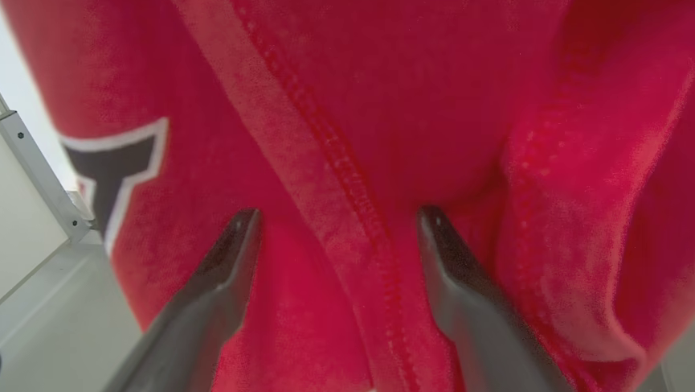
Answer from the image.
Operator: Depth reading at the spot at (91, 302)?
Robot: Roughly 82.1 cm
Operator: How far into the scene is the spot at (62, 284), counting from the camera?
Robot: Roughly 88.1 cm
Operator: Quick one: depth of the spot at (8, 130)?
Robot: Roughly 74.6 cm
Operator: Looking at this photo, what's the depth of the spot at (79, 297)?
Robot: Roughly 83.8 cm
Operator: I'd like the distance from the camera to the spot at (21, 162).
Robot: Roughly 77.7 cm
Operator: How far off is the spot at (22, 109) from whoever took this picture?
Robot: Roughly 77.6 cm
Operator: please estimate depth for the spot at (28, 188)
Robot: Roughly 79.8 cm
